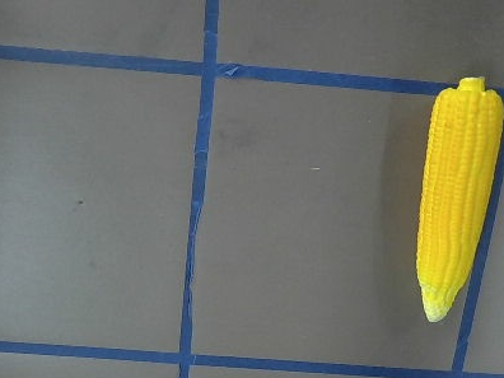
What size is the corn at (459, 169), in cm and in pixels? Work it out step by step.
Physical span ≈ 18.3 cm
Edges: (438, 319), (473, 77)
Span in pixels = √((473 - 438)² + (319 - 77)²) = 245 px
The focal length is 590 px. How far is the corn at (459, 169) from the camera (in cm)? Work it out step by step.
Distance = focal length · physical span / span in pixels = 590 · 18.3 / 245 = 44.1 cm
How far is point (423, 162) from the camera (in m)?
0.463
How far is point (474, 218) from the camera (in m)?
0.431
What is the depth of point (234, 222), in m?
0.472
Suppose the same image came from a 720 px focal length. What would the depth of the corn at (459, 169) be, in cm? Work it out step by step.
Distance = focal length · physical span / span in pixels = 720 · 18.3 / 245 = 53.8 cm
